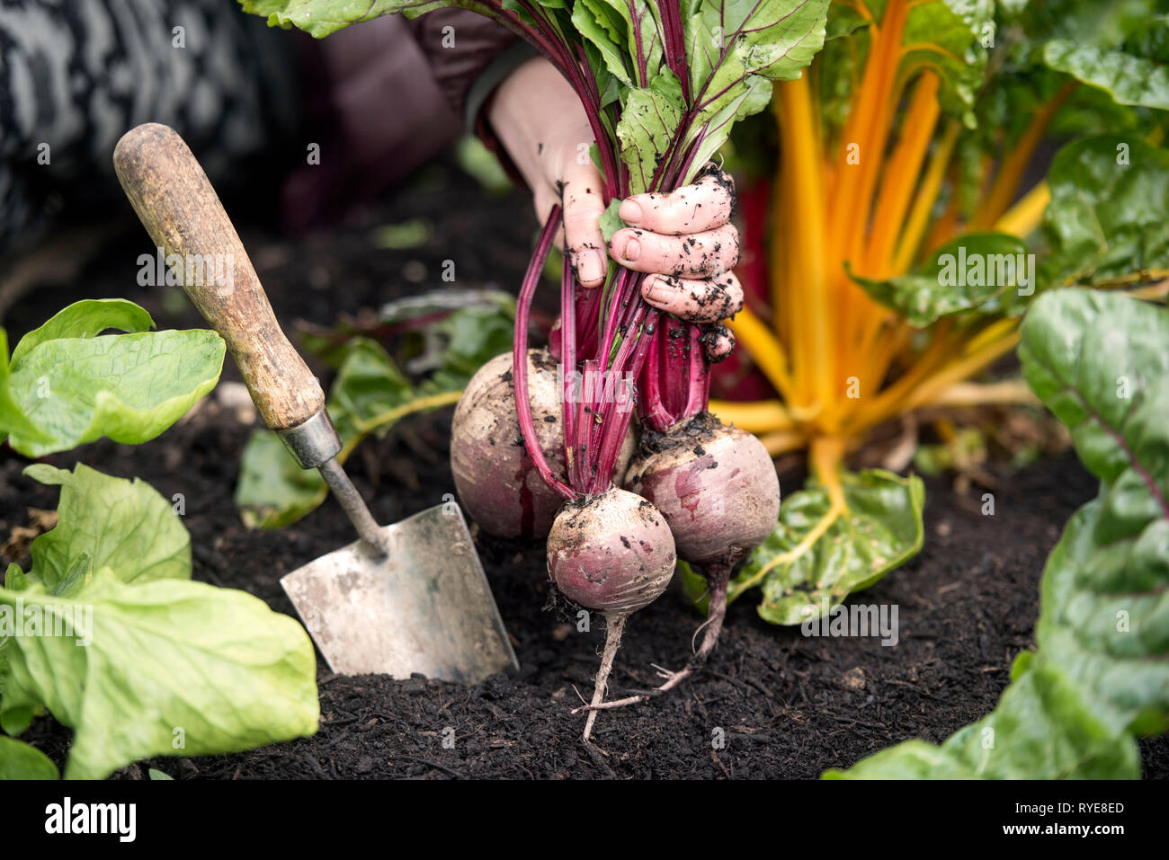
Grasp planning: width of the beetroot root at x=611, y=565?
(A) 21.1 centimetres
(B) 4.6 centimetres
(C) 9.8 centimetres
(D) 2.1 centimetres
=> B
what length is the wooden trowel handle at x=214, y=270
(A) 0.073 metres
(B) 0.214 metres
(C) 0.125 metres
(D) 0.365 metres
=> C
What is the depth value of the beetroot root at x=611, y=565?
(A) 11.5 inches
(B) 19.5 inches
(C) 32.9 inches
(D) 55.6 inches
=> B
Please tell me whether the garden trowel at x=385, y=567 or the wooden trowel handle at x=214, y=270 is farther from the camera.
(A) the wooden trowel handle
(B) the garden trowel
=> B
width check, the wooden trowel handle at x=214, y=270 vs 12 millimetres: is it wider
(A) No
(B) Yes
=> B
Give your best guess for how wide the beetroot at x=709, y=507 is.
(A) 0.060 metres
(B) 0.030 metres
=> A
